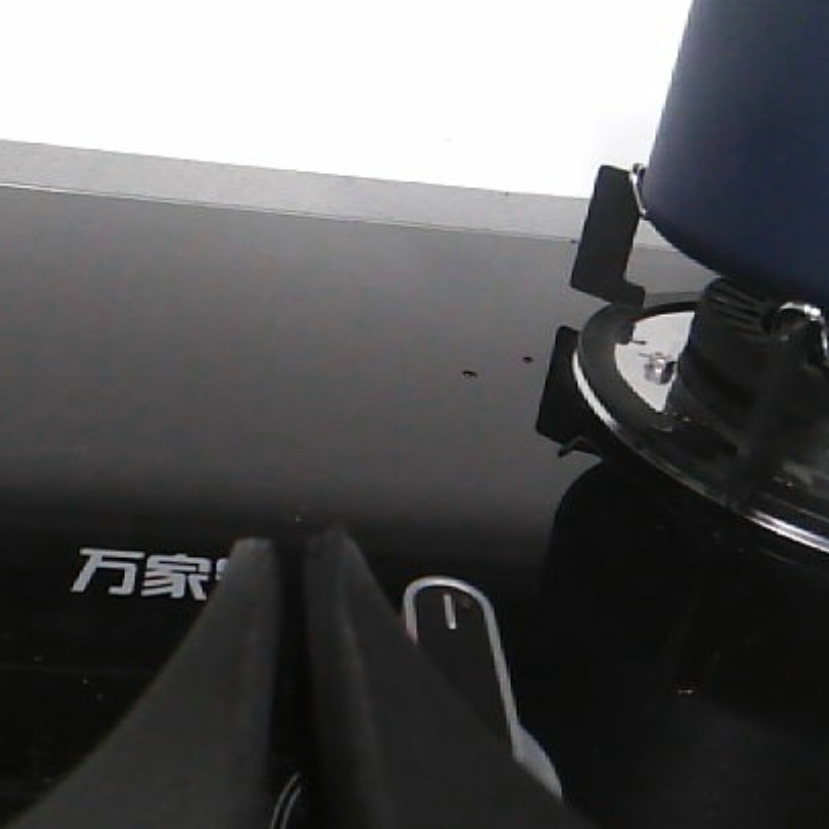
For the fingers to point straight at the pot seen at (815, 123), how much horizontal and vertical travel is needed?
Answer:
Roughly 129 mm to the right and 31 mm up.
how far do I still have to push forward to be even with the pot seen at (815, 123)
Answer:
Close to 151 mm.
